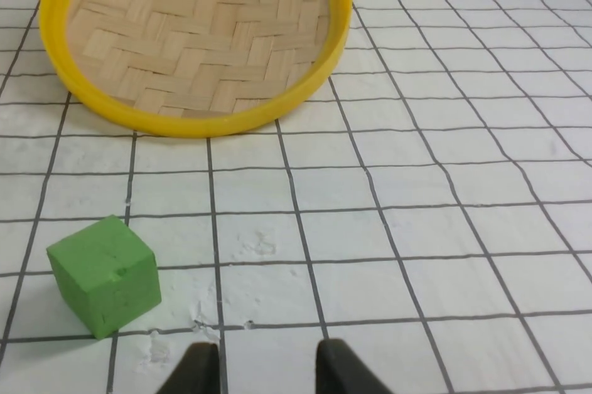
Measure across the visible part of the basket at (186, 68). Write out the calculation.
True span ≈ 18.7 cm
Edge pixels: (55, 68), (333, 68)
Apparent span = 333 - 55 = 278 px
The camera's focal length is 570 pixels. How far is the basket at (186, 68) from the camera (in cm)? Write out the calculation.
Distance from the camera = focal length × true span / apparent span = 570 × 18.7 / 278 = 38.3 cm
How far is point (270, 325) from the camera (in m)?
0.266
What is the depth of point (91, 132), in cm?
37.7
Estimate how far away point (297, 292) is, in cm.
28.1
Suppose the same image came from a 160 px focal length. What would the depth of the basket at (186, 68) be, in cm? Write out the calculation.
Distance from the camera = focal length × true span / apparent span = 160 × 18.7 / 278 = 10.8 cm
